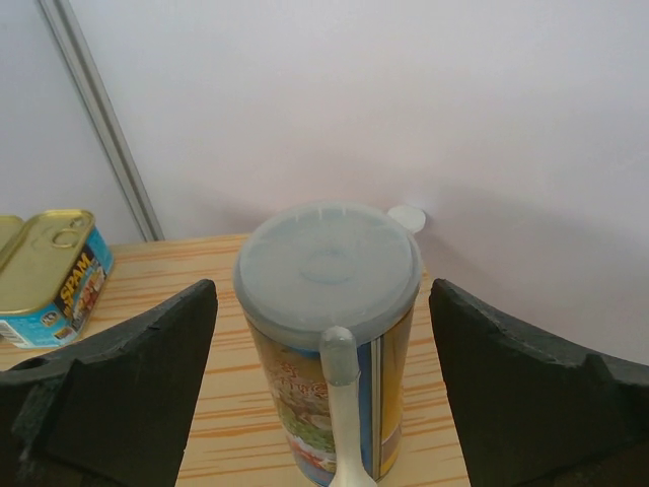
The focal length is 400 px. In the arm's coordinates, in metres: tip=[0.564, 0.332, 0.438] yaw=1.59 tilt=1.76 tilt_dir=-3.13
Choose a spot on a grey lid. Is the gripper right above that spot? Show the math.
Grey lid: at (328, 264)
Spot straight below the gripper: (322, 288)
Error right in the image ≈ 0.003 m
Error up in the image ≈ -0.006 m (as if seen from straight overhead; perspective puts the point's pixel above the landing spot)
Image right, in the arm's axes = (cos(yaw), sin(yaw)) = (cos(1.59), sin(1.59)) = (-0.019, 1.000)
Image up, in the arm's axes = (-sin(yaw), cos(yaw)) = (-1.000, -0.019)
Move = error right * image right + error up * image up = 0.003 * (-0.019, 1.000) + (-0.006) * (-1.000, -0.019) = (0.006, 0.003) m
New position = tip + move = (0.564, 0.332) + (0.006, 0.003) = (0.570, 0.335) m
Length of the move = sqrt(0.006^2 + 0.003^2) = 0.007 m
Lined up (within 0.02 m)? 0.007 < 0.02, so yes
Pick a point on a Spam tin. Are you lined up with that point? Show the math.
Spam tin: at (57, 263)
Spot straight below the gripper: (322, 288)
Error right in the image ≈ -0.194 m
Error up in the image ≈ 0.103 m
Image right, in the arm's axes = (cos(yaw), sin(yaw)) = (cos(1.59), sin(1.59)) = (-0.019, 1.000)
Image up, in the arm's axes = (-sin(yaw), cos(yaw)) = (-1.000, -0.019)
Move = error right * image right + error up * image up = -0.194 * (-0.019, 1.000) + 0.103 * (-1.000, -0.019) = (-0.099, -0.196) m
New position = tip + move = (0.564, 0.332) + (-0.099, -0.196) = (0.465, 0.136) m
Length of the move = sqrt((-0.099)^2 + (-0.196)^2) = 0.220 m
Lined up (within 0.02 m)? 0.220 >= 0.02, so no
